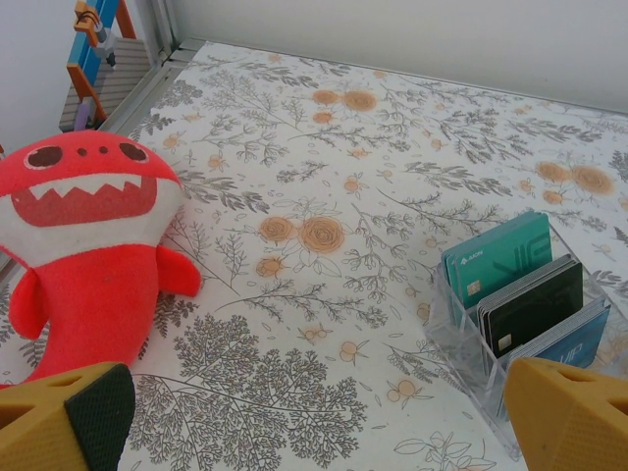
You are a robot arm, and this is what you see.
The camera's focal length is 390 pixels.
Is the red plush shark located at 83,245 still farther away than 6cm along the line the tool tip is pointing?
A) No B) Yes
B) Yes
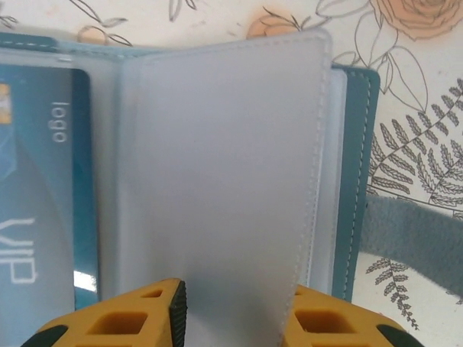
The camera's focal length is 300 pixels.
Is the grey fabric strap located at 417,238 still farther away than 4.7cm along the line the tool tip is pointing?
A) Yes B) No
B) No
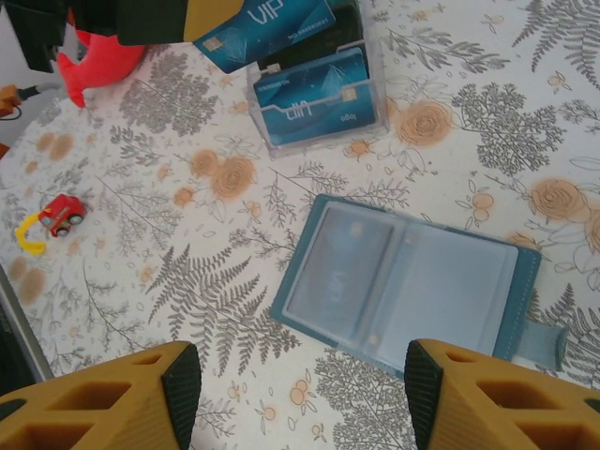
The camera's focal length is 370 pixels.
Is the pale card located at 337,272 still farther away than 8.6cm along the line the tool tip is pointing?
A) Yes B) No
A) Yes
